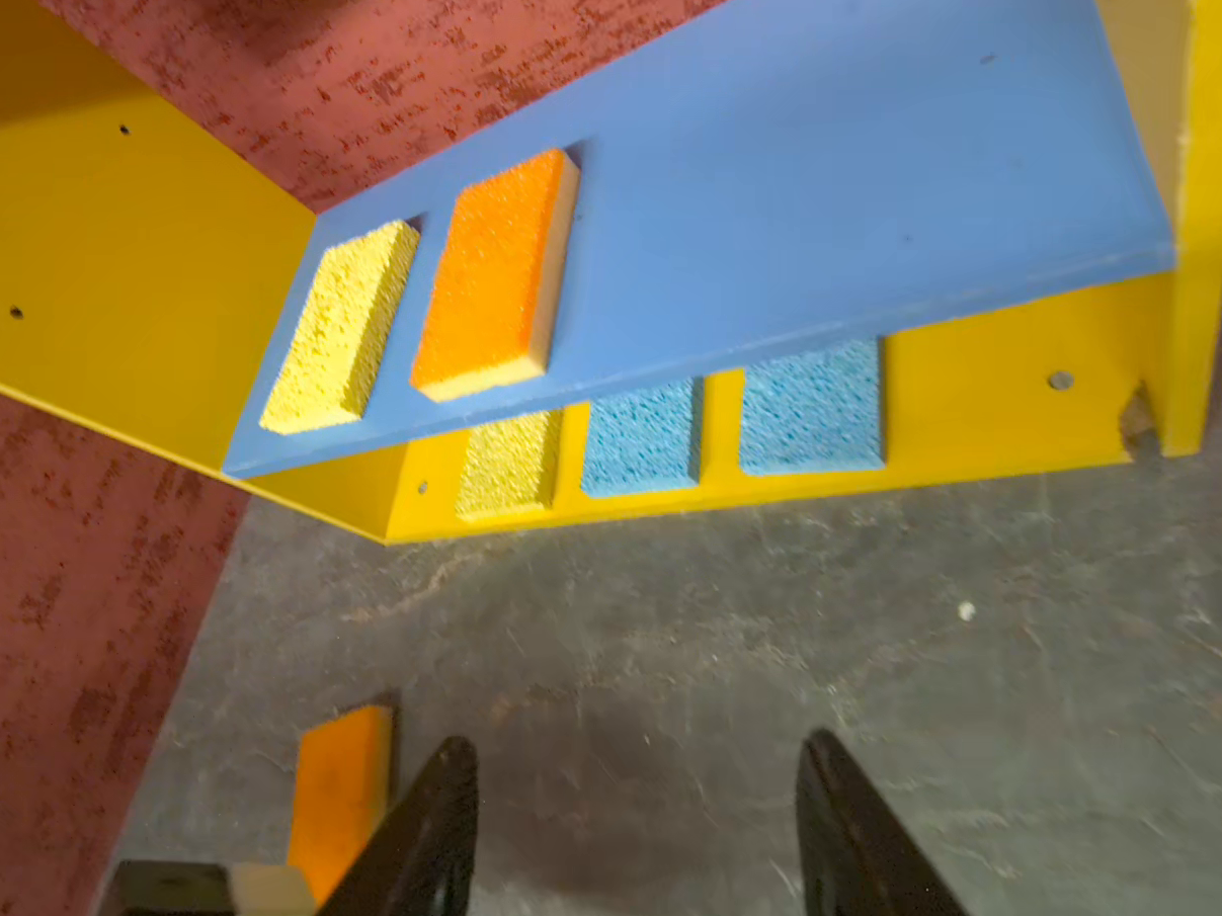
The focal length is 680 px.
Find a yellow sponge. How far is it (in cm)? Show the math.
Location: (324, 385)
Opposite edges: (306, 431), (383, 225)
Apparent span = √((383 − 306)² + (431 − 225)²) = 220 px
True span ≈ 12.6 cm
Distance = focal length × true span / apparent span = 680 × 12.6 / 220 = 38.9 cm
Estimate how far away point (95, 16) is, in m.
0.502
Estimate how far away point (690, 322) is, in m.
0.268
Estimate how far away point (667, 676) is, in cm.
36.8
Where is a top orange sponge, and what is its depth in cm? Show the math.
Location: (499, 274)
Opposite edges: (473, 393), (530, 160)
Apparent span = √((530 − 473)² + (393 − 160)²) = 240 px
True span ≈ 11.7 cm
Distance = focal length × true span / apparent span = 680 × 11.7 / 240 = 33.1 cm
